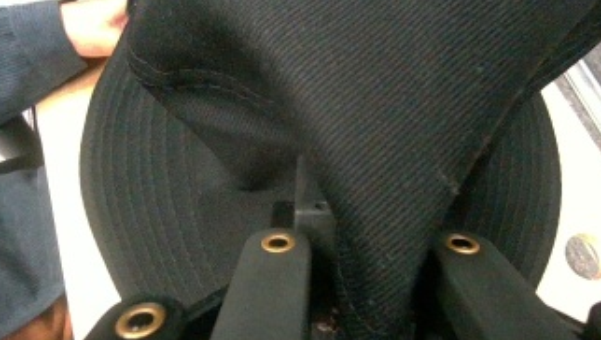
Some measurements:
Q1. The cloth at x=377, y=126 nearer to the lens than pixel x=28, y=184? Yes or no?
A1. yes

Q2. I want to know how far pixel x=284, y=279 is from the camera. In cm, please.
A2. Close to 6.7cm.

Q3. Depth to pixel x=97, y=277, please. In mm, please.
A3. About 414mm from the camera.

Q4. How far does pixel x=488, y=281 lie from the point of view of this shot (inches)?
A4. Roughly 2.6in from the viewpoint.

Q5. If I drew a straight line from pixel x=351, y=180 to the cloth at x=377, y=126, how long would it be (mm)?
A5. That's roughly 10mm.

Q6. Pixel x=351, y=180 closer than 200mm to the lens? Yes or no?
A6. yes

